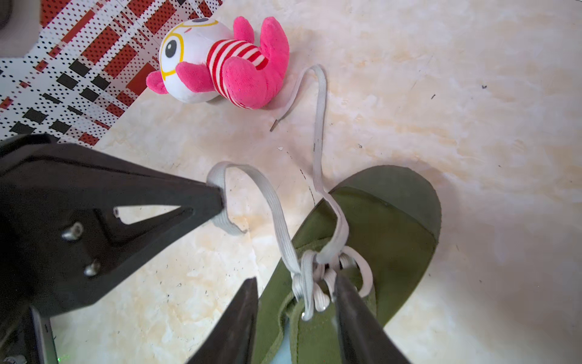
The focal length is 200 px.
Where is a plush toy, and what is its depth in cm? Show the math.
Position in the image: (213, 62)
Endpoints: (159, 53), (287, 65)
Apparent size = √((287 - 159)² + (65 - 53)²) = 129 px
Real size ≈ 17.5 cm
Distance = focal length × real size / apparent size = 200 × 17.5 / 129 = 27.1 cm
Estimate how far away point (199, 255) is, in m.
0.26
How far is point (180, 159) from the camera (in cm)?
32.1
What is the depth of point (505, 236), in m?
0.18
